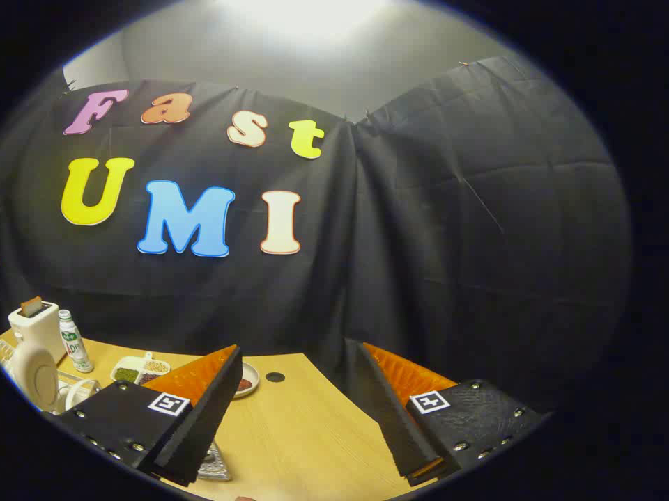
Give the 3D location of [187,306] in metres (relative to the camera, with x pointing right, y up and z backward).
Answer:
(-0.511, -0.227, -0.663)

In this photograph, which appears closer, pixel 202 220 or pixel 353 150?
pixel 202 220

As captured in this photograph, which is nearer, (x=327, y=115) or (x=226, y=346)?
(x=226, y=346)

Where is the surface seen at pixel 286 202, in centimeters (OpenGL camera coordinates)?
(-19.9, 23.6, -94.2)

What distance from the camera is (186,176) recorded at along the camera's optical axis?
69.3 centimetres

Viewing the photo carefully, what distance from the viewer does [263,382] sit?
1.548 ft

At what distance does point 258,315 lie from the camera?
810 mm

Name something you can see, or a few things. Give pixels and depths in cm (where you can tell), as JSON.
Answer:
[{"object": "small dish", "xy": [247, 381]}, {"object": "wire rack", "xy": [72, 387]}, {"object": "small bottle", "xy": [74, 341]}, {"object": "white plate", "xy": [37, 376]}, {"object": "divided white tray", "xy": [139, 365], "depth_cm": 34.5}, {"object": "white toaster", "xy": [33, 325]}]

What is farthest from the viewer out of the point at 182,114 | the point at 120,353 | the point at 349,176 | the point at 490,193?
the point at 349,176

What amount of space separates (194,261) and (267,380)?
0.528 m

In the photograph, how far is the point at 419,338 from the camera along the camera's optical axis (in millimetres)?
742

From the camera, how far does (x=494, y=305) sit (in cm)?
54.1

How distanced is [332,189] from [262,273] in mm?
573

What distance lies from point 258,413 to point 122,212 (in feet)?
2.737

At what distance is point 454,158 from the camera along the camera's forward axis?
2.283 ft

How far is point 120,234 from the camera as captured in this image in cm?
52.5

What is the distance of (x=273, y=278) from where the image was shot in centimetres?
87.1

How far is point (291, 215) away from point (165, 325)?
714 mm
